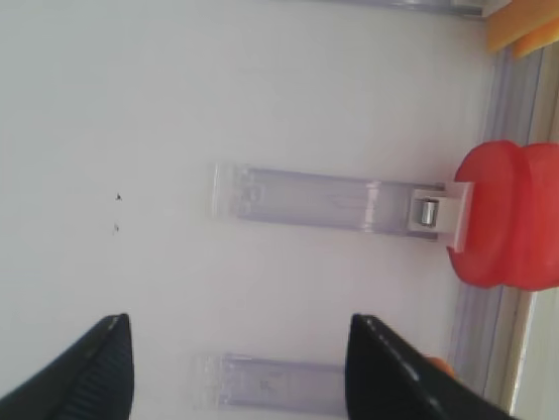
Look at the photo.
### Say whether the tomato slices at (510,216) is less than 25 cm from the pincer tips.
yes

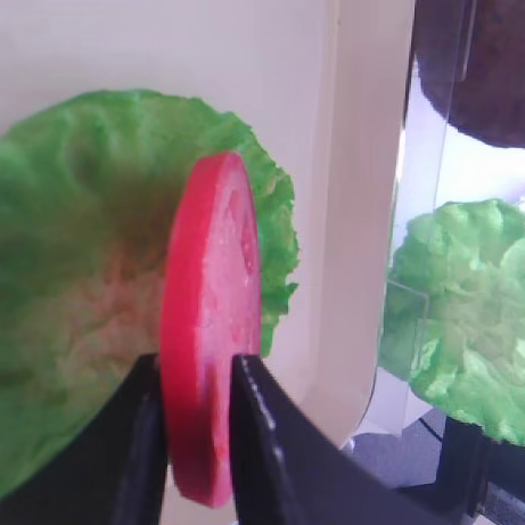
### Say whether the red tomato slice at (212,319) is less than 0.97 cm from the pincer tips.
no

